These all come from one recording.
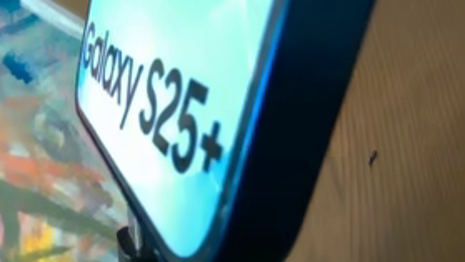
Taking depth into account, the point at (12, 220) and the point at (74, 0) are 60.3 centimetres apart.
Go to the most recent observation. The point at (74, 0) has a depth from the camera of 83.3 centimetres.
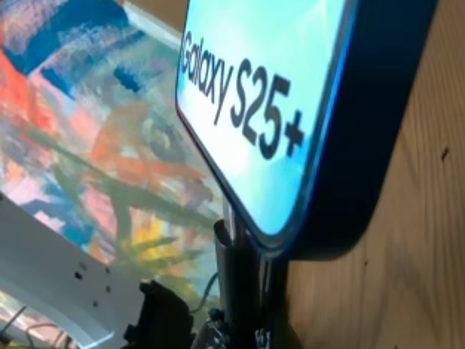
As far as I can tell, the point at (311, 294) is 50.2 centimetres from the camera.
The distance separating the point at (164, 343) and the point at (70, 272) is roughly 10.7 centimetres.
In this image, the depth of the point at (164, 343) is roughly 42.4 centimetres.
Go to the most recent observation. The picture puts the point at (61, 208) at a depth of 129.8 centimetres.
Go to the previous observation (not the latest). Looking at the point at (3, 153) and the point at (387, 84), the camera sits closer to the point at (387, 84).
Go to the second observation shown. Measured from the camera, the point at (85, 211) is 128.7 centimetres away.
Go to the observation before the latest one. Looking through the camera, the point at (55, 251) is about 125.2 centimetres away.
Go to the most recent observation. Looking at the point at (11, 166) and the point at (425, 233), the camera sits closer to the point at (425, 233).
